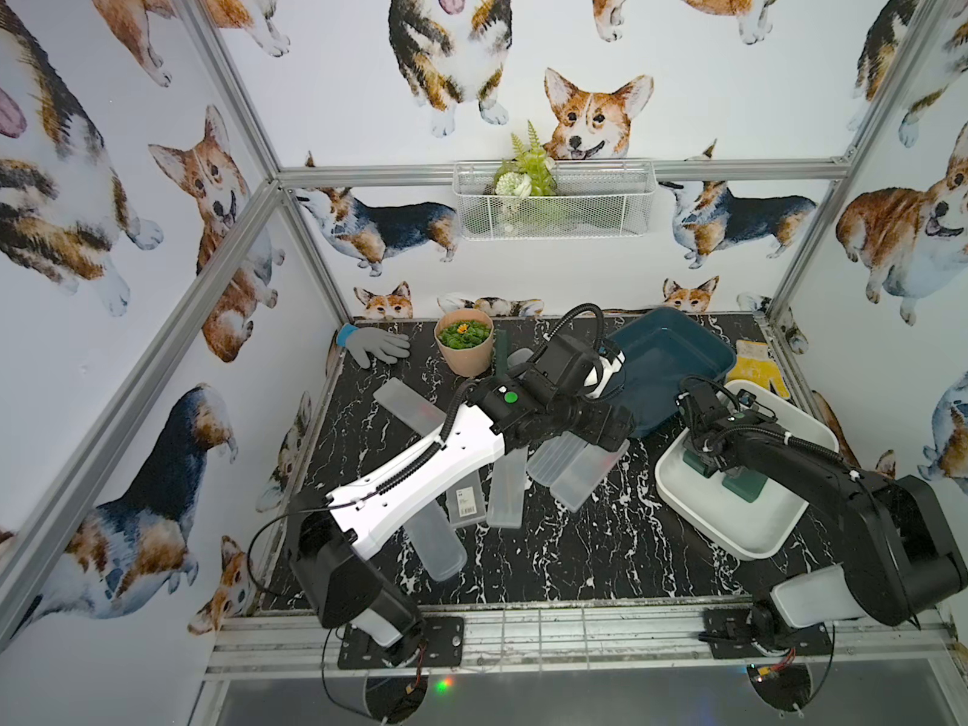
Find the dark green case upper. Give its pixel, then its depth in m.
(503, 327), 1.228 m
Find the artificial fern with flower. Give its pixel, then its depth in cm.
(523, 186), 83.1 cm
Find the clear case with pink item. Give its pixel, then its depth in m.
(421, 415), 1.025 m
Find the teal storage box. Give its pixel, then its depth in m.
(684, 361), 1.077 m
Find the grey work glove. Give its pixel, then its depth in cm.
(365, 342), 118.6 cm
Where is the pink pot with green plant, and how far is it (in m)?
(465, 337), 1.033 m
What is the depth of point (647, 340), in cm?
117.0
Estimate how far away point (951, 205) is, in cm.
75.3
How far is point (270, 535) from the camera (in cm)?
92.1
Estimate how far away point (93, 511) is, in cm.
55.1
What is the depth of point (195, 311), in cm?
68.2
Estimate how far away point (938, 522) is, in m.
0.457
